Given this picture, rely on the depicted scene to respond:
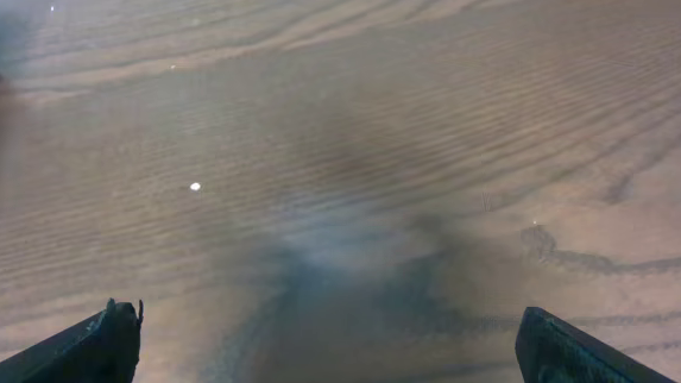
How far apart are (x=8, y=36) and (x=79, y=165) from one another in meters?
0.168

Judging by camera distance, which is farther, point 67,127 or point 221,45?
point 221,45

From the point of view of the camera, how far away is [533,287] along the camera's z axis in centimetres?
19.0

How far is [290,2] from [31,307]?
27.3 cm

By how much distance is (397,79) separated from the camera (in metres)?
0.265

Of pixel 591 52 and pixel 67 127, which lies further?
pixel 591 52

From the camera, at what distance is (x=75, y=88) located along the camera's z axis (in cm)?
26.9

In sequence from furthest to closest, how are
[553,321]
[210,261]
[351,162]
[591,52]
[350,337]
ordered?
[591,52] → [351,162] → [210,261] → [350,337] → [553,321]

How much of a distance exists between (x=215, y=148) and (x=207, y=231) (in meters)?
0.057

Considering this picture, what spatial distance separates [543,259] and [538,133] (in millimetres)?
83

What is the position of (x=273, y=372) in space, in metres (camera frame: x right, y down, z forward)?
(-0.030, 0.082, 0.172)

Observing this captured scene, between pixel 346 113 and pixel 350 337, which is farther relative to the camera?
pixel 346 113

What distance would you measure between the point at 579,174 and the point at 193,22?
0.966 ft

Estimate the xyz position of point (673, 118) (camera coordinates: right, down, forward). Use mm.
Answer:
(203, -45, 243)

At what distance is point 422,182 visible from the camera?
222 millimetres

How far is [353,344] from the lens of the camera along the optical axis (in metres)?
0.178

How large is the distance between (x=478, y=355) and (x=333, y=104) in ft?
0.550

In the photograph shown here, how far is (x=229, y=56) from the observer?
28.2 centimetres

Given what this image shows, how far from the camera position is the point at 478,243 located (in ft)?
0.664

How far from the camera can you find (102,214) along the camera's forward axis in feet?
0.706

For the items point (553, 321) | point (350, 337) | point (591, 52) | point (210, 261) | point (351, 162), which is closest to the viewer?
point (553, 321)

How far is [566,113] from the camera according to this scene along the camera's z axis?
24.7cm

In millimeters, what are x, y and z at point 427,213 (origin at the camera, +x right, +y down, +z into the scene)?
(47, 12, 212)
